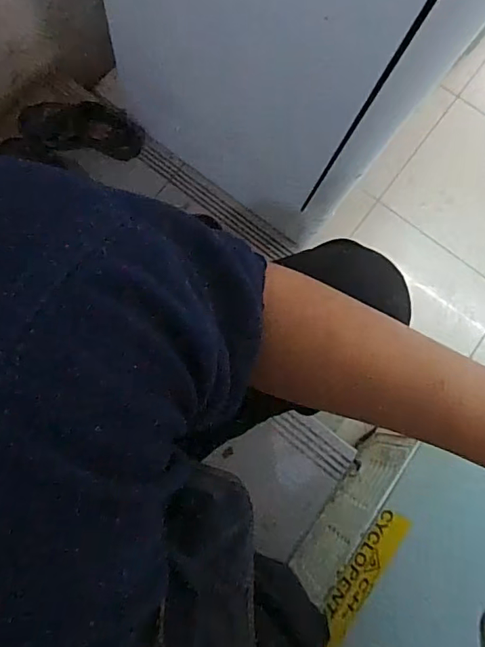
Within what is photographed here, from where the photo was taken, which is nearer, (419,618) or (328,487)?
(419,618)

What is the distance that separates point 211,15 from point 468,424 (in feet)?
2.466

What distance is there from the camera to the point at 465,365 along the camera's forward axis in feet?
0.939

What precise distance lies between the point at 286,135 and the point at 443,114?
25.07 inches

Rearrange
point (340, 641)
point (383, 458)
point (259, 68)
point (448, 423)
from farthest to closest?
point (383, 458), point (259, 68), point (340, 641), point (448, 423)

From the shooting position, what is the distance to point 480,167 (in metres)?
1.300

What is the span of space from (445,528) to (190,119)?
2.658 feet

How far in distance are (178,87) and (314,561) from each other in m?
0.927

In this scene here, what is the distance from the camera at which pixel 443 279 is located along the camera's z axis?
1.268 metres

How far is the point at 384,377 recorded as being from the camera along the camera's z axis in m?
0.291

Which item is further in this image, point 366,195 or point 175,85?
point 366,195

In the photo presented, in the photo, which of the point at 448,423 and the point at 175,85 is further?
the point at 175,85

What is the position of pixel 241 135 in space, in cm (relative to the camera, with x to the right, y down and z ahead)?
(-0.5, -37.9, 95.2)

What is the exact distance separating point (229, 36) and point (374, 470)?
0.847 meters

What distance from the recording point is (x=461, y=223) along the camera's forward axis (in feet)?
4.291

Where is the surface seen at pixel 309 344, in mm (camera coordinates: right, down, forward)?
(38, 10, 303)

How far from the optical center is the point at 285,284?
31.5 cm

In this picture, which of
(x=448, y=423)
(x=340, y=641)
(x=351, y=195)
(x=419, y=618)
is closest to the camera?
(x=448, y=423)

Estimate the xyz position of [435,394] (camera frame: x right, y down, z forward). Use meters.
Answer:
(0.100, 0.035, 0.279)

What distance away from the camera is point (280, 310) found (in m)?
0.305

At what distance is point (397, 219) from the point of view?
1250mm

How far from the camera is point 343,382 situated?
30.2 cm

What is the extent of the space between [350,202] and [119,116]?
1.949ft
